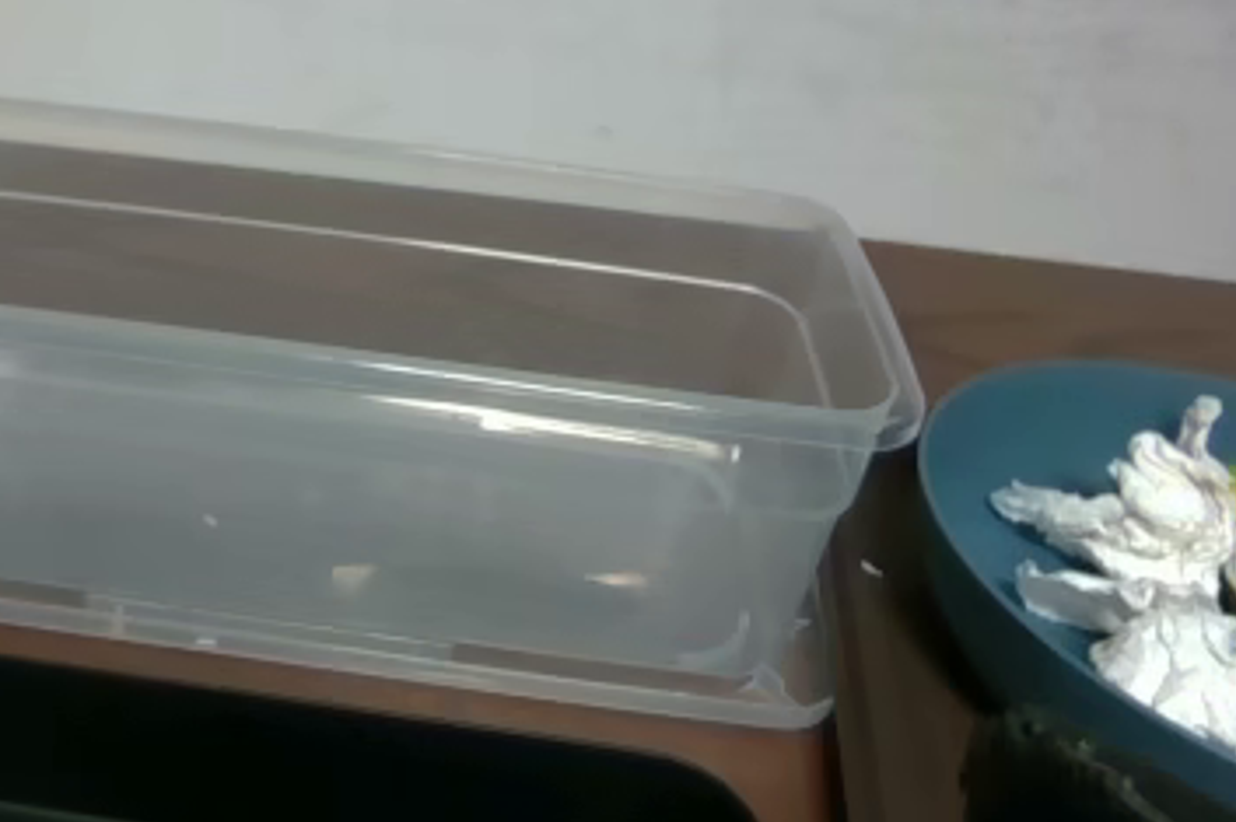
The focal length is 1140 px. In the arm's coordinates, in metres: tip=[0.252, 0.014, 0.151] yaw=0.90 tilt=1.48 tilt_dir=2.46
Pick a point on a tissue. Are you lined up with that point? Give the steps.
Tissue: pixel (1146, 561)
Where the gripper would land if lowered vertically: below the picture
Error right in the picture ≈ 0.236 m
Error up in the picture ≈ 0.210 m
Picture right, in the arm's axes = (cos(yaw), sin(yaw)) = (cos(0.90), sin(0.90)) = (0.622, 0.783)
Picture up, in the arm's axes = (-sin(yaw), cos(yaw)) = (-0.783, 0.622)
Move = error right × picture right + error up × picture up = 0.236 × (0.622, 0.783) + 0.210 × (-0.783, 0.622) = (-0.018, 0.315) m
Target = tip + move = (0.252, 0.014) + (-0.018, 0.315) = (0.234, 0.329) m
Distance to move = √((-0.018)² + 0.315²) = 0.316 m
Lined up (within 0.02 m)? 0.316 ≥ 0.02, so no
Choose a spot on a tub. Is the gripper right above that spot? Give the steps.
Tub: pixel (274, 404)
Where the gripper would land if lowered vertically: below the picture
Error right in the picture ≈ -0.035 m
Error up in the picture ≈ 0.174 m
Picture right, in the arm's axes = (cos(yaw), sin(yaw)) = (cos(0.90), sin(0.90)) = (0.622, 0.783)
Picture up, in the arm's axes = (-sin(yaw), cos(yaw)) = (-0.783, 0.622)
Move = error right × picture right + error up × picture up = -0.035 × (0.622, 0.783) + 0.174 × (-0.783, 0.622) = (-0.158, 0.081) m
Target = tip + move = (0.252, 0.014) + (-0.158, 0.081) = (0.094, 0.095) m
Distance to move = √((-0.158)² + 0.081²) = 0.178 m
Lined up (within 0.02 m)? 0.178 ≥ 0.02, so no
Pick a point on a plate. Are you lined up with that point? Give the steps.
Plate: pixel (1006, 617)
Where the gripper would land if lowered vertically: below the picture
Error right in the picture ≈ 0.158 m
Error up in the picture ≈ 0.155 m
Picture right, in the arm's axes = (cos(yaw), sin(yaw)) = (cos(0.90), sin(0.90)) = (0.622, 0.783)
Picture up, in the arm's axes = (-sin(yaw), cos(yaw)) = (-0.783, 0.622)
Move = error right × picture right + error up × picture up = 0.158 × (0.622, 0.783) + 0.155 × (-0.783, 0.622) = (-0.023, 0.220) m
Target = tip + move = (0.252, 0.014) + (-0.023, 0.220) = (0.229, 0.234) m
Distance to move = √((-0.023)² + 0.220²) = 0.221 m
Lined up (within 0.02 m)? 0.221 ≥ 0.02, so no
